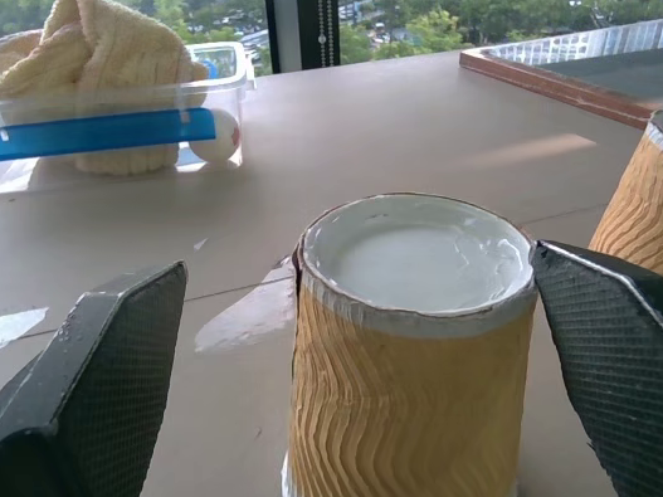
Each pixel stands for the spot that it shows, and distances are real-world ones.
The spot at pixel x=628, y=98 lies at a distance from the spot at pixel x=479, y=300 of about 42 cm.
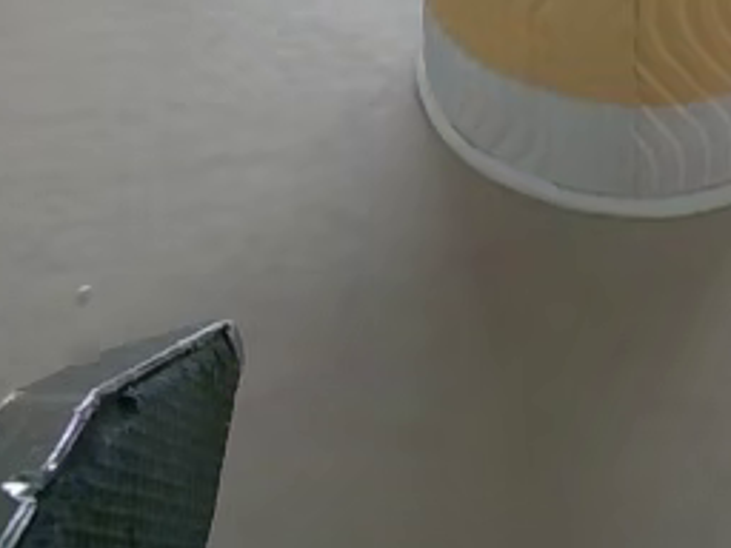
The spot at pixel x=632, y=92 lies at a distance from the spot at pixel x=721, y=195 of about 2 cm.
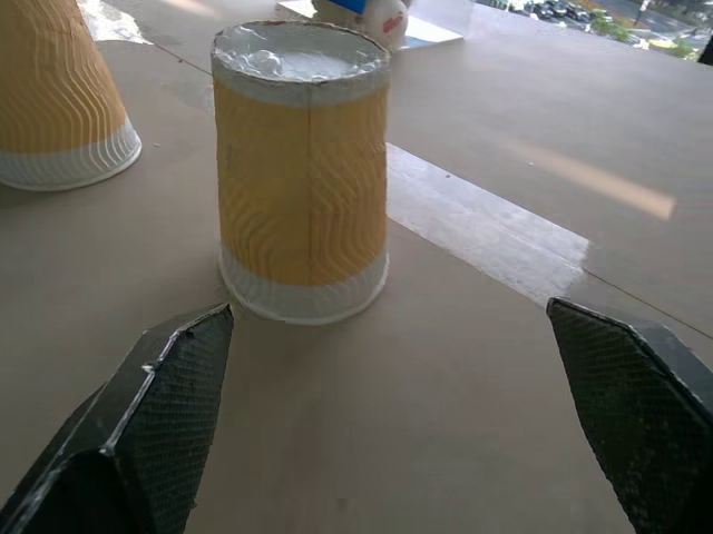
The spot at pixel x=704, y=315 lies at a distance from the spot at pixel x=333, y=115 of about 17 cm.
